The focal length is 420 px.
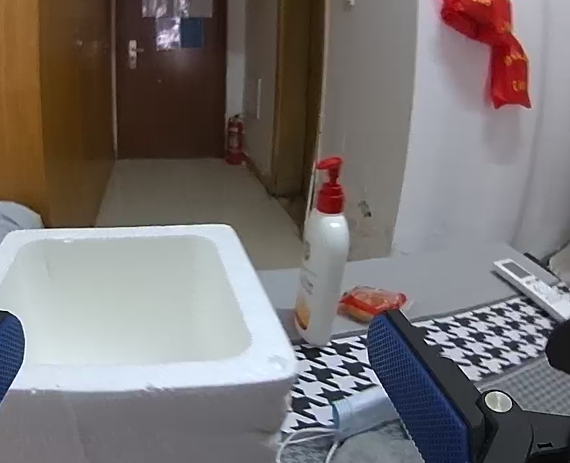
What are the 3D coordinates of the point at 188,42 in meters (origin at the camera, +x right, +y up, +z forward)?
(-0.831, 1.712, 3.427)

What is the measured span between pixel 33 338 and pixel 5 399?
0.142 metres

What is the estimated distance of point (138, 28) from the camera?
322.9 cm

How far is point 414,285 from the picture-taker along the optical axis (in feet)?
1.909

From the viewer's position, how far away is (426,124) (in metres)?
1.441

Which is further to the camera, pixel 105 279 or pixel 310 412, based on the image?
pixel 310 412

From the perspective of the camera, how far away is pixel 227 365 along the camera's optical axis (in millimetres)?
184

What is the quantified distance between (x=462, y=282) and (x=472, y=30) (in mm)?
1144

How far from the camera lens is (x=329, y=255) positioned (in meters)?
0.405

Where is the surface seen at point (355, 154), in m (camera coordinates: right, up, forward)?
(0.327, 0.341, 1.858)

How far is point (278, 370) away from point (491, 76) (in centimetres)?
165.6

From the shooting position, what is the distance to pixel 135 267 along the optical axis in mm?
304

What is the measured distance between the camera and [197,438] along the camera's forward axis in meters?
0.185

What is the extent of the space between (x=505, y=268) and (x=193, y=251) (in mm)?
521

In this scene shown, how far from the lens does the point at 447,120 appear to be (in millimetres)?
1462

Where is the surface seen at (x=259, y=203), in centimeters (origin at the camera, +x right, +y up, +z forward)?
(-17.5, 19.4, 292.4)

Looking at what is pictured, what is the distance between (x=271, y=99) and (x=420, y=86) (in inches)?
68.83

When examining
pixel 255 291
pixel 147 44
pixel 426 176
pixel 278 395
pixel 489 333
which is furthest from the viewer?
pixel 147 44

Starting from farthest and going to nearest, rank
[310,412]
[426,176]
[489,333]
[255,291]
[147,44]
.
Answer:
1. [147,44]
2. [426,176]
3. [489,333]
4. [310,412]
5. [255,291]

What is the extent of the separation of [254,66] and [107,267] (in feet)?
10.900

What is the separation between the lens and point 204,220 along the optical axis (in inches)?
100.68

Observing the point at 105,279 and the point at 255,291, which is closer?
the point at 255,291

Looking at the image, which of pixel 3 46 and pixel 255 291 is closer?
pixel 255 291
